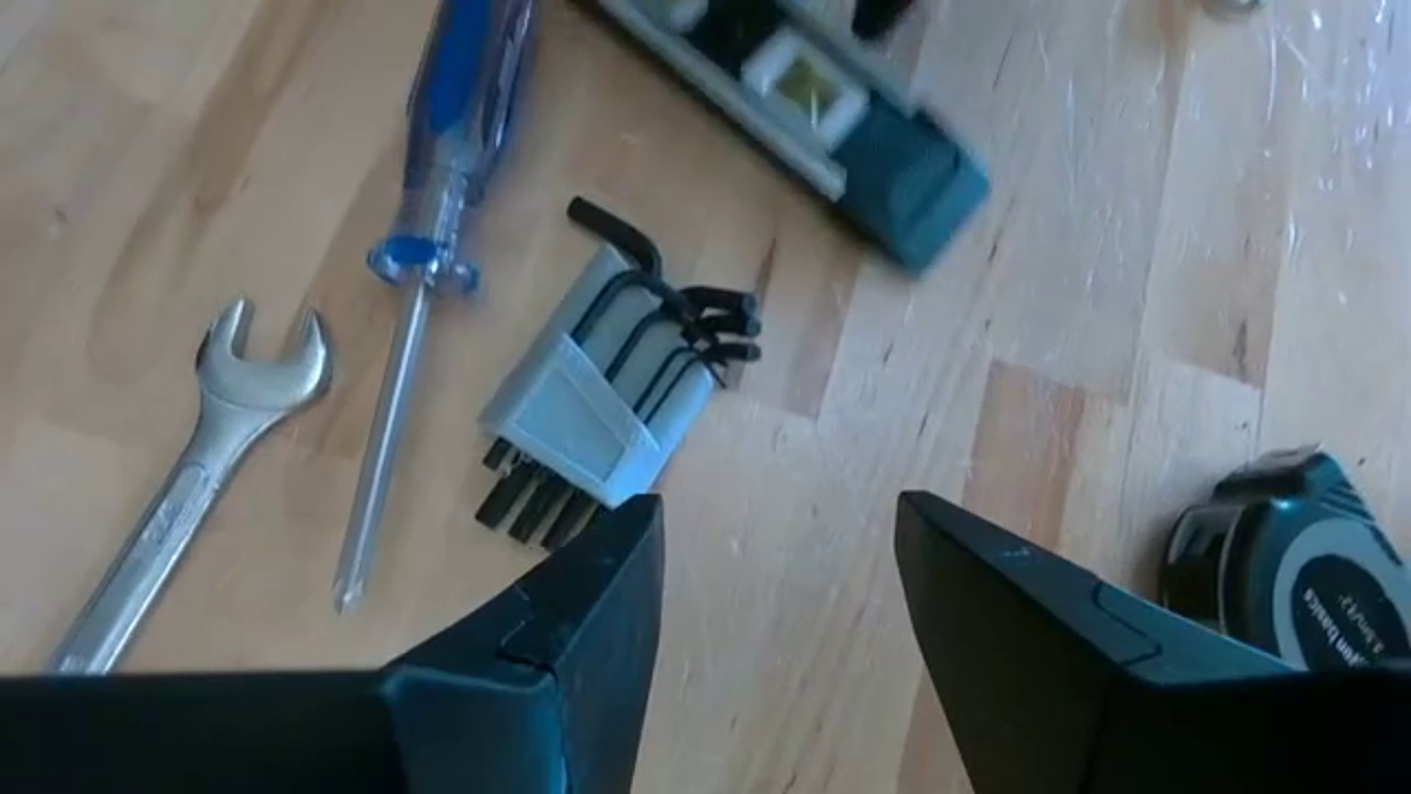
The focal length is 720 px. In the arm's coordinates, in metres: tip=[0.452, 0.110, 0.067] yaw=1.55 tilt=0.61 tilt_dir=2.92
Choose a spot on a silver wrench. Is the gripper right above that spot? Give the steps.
Silver wrench: at (210, 451)
Going straight down, the gripper lands at: (719, 541)
Error right in the picture ≈ -0.119 m
Error up in the picture ≈ 0.019 m
Picture right, in the arm's axes = (cos(yaw), sin(yaw)) = (cos(1.55), sin(1.55)) = (0.021, 1.000)
Picture up, in the arm's axes = (-sin(yaw), cos(yaw)) = (-1.000, 0.021)
Move = error right × picture right + error up × picture up = -0.119 × (0.021, 1.000) + 0.019 × (-1.000, 0.021) = (-0.021, -0.119) m
Target = tip + move = (0.452, 0.110) + (-0.021, -0.119) = (0.431, -0.009) m
Distance to move = √((-0.021)² + (-0.119)²) = 0.121 m
Lined up (within 0.02 m)? 0.121 ≥ 0.02, so no
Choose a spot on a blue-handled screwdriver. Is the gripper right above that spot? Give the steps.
Blue-handled screwdriver: at (453, 122)
Going straight down, the gripper lands at: (719, 541)
Error right in the picture ≈ -0.069 m
Error up in the picture ≈ 0.098 m
Picture right, in the arm's axes = (cos(yaw), sin(yaw)) = (cos(1.55), sin(1.55)) = (0.021, 1.000)
Picture up, in the arm's axes = (-sin(yaw), cos(yaw)) = (-1.000, 0.021)
Move = error right × picture right + error up × picture up = -0.069 × (0.021, 1.000) + 0.098 × (-1.000, 0.021) = (-0.099, -0.067) m
Target = tip + move = (0.452, 0.110) + (-0.099, -0.067) = (0.353, 0.043) m
Distance to move = √((-0.099)² + (-0.067)²) = 0.120 m
Lined up (within 0.02 m)? 0.120 ≥ 0.02, so no
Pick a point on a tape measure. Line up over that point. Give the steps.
Tape measure: at (1293, 550)
Going straight down, the gripper lands at: (719, 541)
Error right in the picture ≈ 0.133 m
Error up in the picture ≈ -0.002 m
Picture right, in the arm's axes = (cos(yaw), sin(yaw)) = (cos(1.55), sin(1.55)) = (0.021, 1.000)
Picture up, in the arm's axes = (-sin(yaw), cos(yaw)) = (-1.000, 0.021)
Move = error right × picture right + error up × picture up = 0.133 × (0.021, 1.000) + (-0.002) × (-1.000, 0.021) = (0.005, 0.133) m
Target = tip + move = (0.452, 0.110) + (0.005, 0.133) = (0.457, 0.243) m
Distance to move = √(0.005² + 0.133²) = 0.133 m
Lined up already (within 0.02 m)? 0.133 ≥ 0.02, so no
